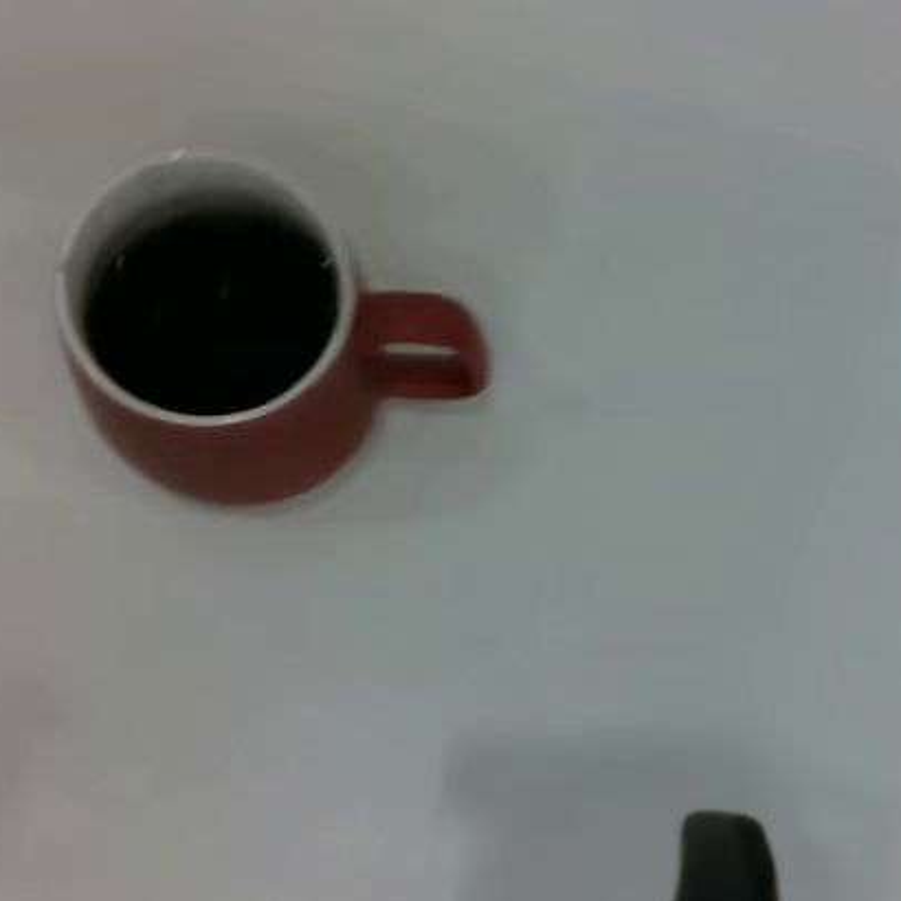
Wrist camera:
the red cup width = 106 millimetres
